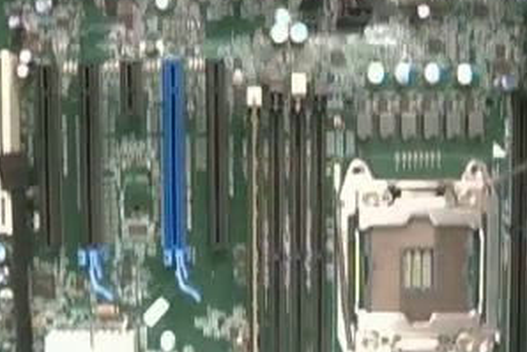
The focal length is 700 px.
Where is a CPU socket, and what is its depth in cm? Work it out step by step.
Location: (418, 239)
Edges: (338, 268), (499, 268)
Size in the image = 499 - 338 = 161 px
Real size ≈ 7.6 cm
Distance = focal length · real size / size in the image = 700 · 7.6 / 161 = 33.0 cm
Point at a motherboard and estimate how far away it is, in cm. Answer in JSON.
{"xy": [320, 177], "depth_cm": 33.0}
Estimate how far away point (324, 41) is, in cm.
33.0
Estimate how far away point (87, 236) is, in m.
0.335
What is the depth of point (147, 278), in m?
0.339
